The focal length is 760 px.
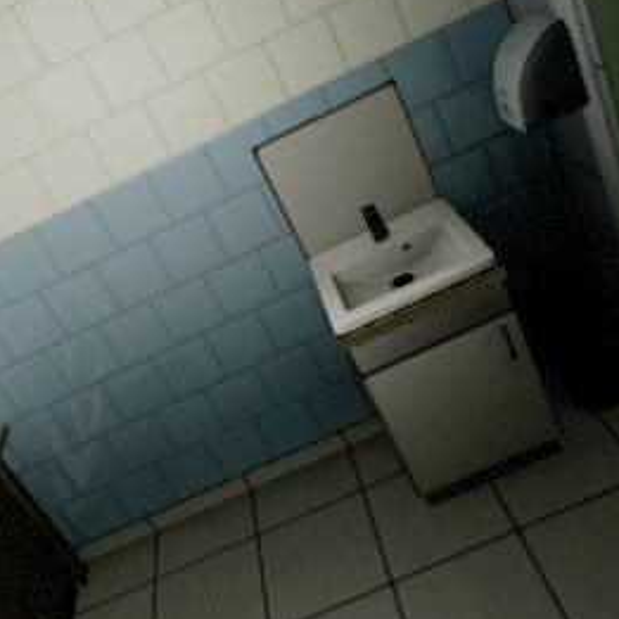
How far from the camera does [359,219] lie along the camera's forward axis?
3091mm

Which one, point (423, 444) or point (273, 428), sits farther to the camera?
point (273, 428)

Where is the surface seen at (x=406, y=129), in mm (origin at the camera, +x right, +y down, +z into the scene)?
(371, -715, 2939)

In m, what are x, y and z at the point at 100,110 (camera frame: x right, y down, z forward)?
(-0.79, -0.75, 2.73)

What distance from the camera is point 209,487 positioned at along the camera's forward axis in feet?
12.0

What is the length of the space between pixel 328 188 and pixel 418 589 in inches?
59.9

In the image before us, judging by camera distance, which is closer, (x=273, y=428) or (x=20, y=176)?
(x=20, y=176)

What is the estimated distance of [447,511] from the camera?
3.12 m

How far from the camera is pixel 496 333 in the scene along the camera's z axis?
2.77m

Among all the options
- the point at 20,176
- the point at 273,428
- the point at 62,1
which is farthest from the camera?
the point at 273,428

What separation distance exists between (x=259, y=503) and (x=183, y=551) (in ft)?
1.31

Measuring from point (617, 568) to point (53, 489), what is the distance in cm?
235

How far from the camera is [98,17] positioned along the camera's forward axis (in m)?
2.57

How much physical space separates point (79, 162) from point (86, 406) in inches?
44.0

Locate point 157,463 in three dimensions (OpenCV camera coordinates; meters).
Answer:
(-0.71, 0.69, 3.54)

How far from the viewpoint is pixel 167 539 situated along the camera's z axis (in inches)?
143

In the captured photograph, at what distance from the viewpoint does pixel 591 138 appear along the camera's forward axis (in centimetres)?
260

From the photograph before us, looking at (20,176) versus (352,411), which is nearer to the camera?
(20,176)

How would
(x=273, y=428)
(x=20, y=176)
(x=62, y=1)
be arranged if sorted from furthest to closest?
(x=273, y=428) → (x=20, y=176) → (x=62, y=1)

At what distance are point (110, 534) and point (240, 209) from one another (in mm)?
1734

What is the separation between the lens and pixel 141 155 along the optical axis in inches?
112

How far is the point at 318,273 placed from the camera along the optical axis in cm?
297

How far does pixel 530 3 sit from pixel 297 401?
191cm
